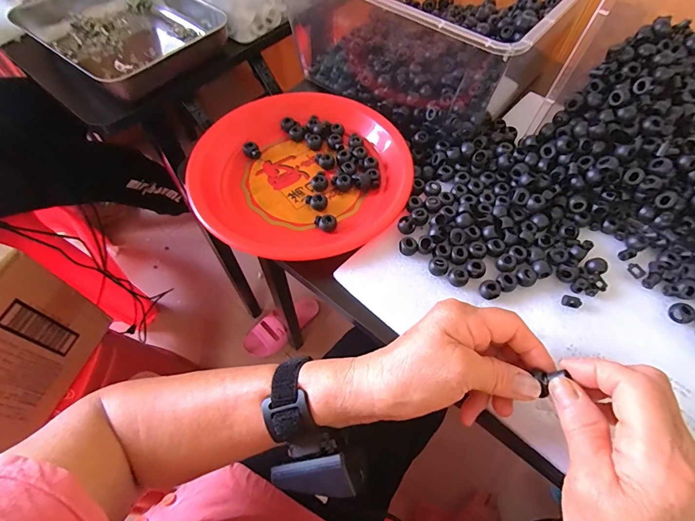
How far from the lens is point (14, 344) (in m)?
0.483

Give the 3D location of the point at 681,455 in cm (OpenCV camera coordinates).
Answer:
(16.1, 9.4, 18.0)

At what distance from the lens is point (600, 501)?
190mm

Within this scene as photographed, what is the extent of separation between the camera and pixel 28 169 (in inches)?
33.41

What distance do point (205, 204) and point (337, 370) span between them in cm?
22.2

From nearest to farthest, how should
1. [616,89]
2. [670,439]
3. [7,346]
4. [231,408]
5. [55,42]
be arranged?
[670,439], [231,408], [616,89], [7,346], [55,42]

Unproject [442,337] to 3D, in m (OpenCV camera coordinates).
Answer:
(0.062, 0.050, 0.242)

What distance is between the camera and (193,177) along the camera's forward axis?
0.387 meters

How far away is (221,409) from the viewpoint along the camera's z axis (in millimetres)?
279

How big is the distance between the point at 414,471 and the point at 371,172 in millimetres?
886

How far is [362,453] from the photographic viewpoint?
41.9 cm

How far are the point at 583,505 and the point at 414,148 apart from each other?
34.7cm

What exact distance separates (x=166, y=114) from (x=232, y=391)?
17.45 inches

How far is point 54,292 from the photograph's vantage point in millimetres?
522

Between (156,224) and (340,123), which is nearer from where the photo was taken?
(340,123)

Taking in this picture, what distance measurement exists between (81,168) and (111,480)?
88.3cm

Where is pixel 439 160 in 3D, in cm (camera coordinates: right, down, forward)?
(10.0, -10.9, 40.6)

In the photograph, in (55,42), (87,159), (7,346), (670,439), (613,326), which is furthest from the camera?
(87,159)

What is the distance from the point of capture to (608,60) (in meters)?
0.373

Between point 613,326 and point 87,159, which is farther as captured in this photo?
point 87,159

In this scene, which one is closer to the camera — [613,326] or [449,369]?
[449,369]

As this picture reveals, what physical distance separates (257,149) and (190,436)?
0.297 m

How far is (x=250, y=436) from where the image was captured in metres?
0.280
